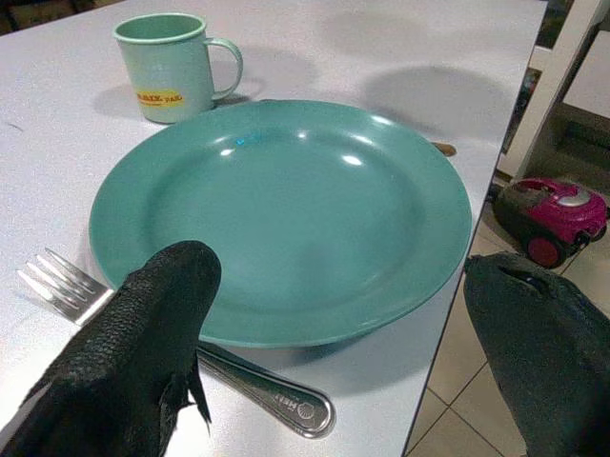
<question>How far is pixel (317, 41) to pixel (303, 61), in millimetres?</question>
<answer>73 mm.</answer>
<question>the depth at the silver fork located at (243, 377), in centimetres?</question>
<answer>18.6 cm.</answer>
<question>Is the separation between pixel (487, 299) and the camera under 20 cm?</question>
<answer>Yes.</answer>
